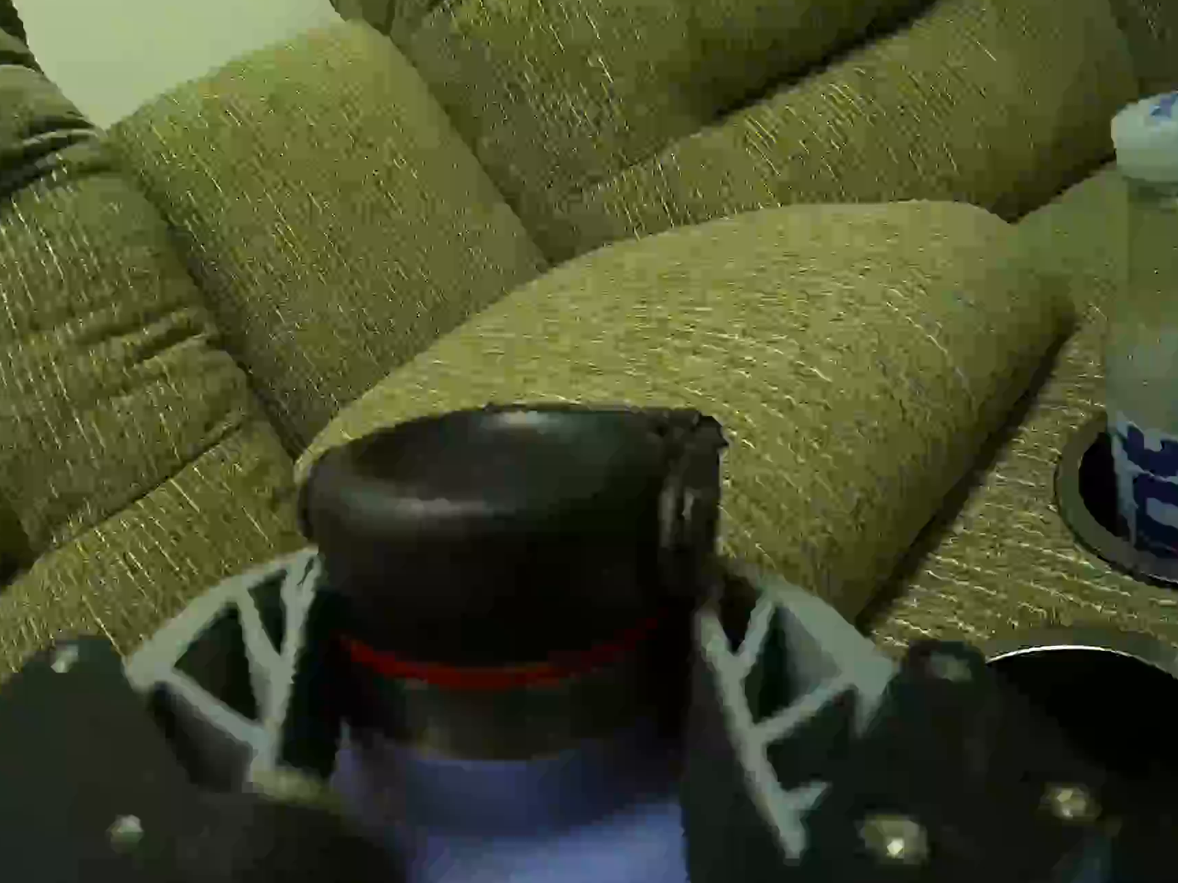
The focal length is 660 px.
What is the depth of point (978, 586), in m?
0.203
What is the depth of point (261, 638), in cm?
8.5
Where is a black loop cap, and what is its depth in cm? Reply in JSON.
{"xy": [505, 533], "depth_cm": 7.9}
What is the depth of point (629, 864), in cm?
8.3
